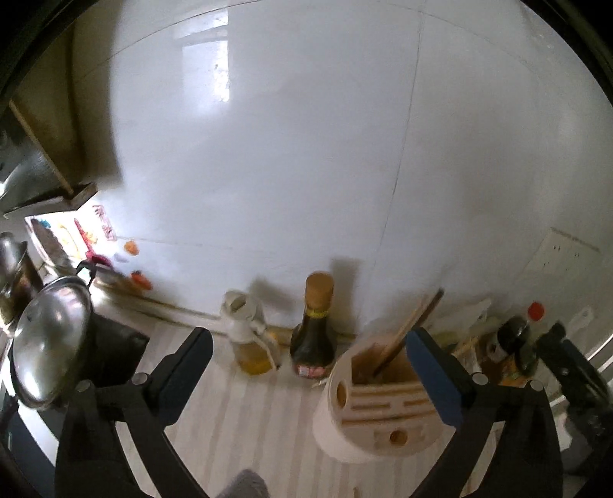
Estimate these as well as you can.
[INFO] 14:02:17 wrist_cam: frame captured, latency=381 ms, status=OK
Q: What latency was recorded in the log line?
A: 381 ms
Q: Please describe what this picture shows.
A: The picture shows a kitchen counter against a glossy pale wall, with bottles, a cream utensil holder and a lidded pot on it, seen between the dark fingers of a gripper.
Q: Could you estimate how far the cream utensil holder seen at (377, 406) is from the camera?
A: Approximately 18.5 cm.
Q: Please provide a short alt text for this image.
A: A gripper's view of a kitchen counter with bottles and a utensil holder.
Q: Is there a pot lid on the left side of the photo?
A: Yes, there is.
